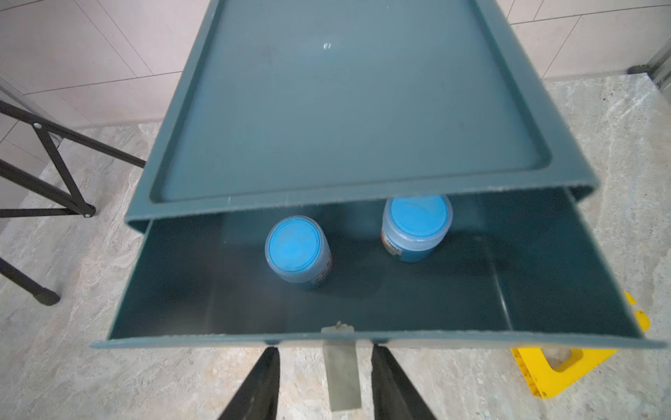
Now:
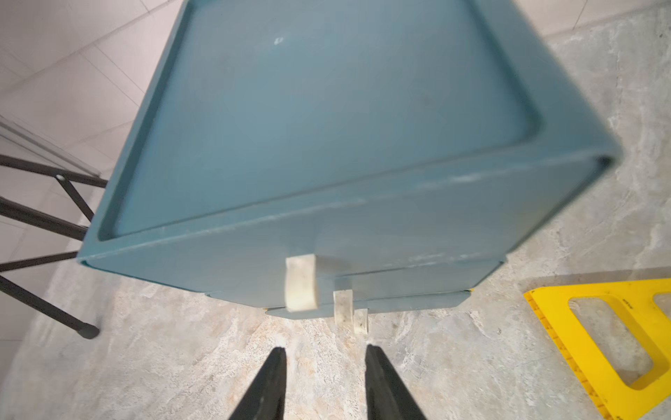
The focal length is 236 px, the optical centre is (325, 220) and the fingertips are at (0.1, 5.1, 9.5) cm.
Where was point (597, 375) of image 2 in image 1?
[532, 360]
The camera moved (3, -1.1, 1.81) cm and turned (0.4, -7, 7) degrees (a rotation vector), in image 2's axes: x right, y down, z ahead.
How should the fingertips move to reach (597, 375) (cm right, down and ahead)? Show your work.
Match in image 1: (532, 360)
Lens distortion: small
Corrected for the turn = (532, 360) rotated by (-0.4, 7, -7) degrees = (609, 349)
Disparity in y = 349 - 375 = -26 px
Pixels from centre = 349 - 220 = 129 px
Depth = (focal length * move down - pixels from centre * move ahead) / disparity = (236 * (-1.1) - 129 * 1.81) / (-26) = (-259.6 - 233.49) / (-26) = -493.09 / (-26) = 19.0 cm
Right of the camera ~ 22.1 cm
Down from the camera ~ 11.6 cm
From the fingertips = (right, down, depth) - fingertips = (22.1, 11.6, 19.0) - (0.1, 5.1, 9.5) = (22.0, 6.5, 9.5) cm
If I closed now, would that point be between the fingertips? no
